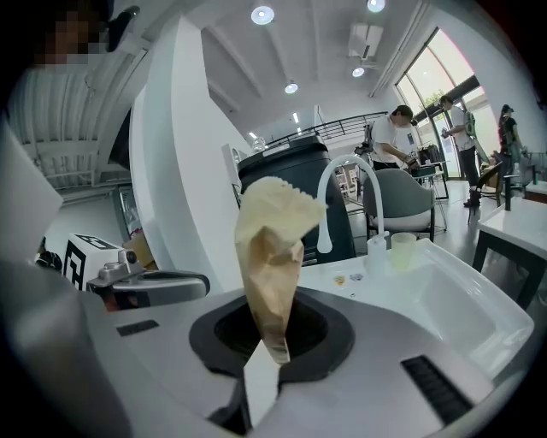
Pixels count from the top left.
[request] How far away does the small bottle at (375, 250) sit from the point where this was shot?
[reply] I'd estimate 31 centimeters.
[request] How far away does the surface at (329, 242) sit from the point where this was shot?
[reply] I'd estimate 24 centimeters.
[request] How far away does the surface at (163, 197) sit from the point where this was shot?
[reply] I'd estimate 33 centimeters.
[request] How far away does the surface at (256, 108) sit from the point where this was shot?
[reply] I'd estimate 416 centimeters.
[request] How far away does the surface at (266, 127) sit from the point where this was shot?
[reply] I'd estimate 491 centimeters.
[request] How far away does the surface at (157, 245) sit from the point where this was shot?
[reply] I'd estimate 40 centimeters.
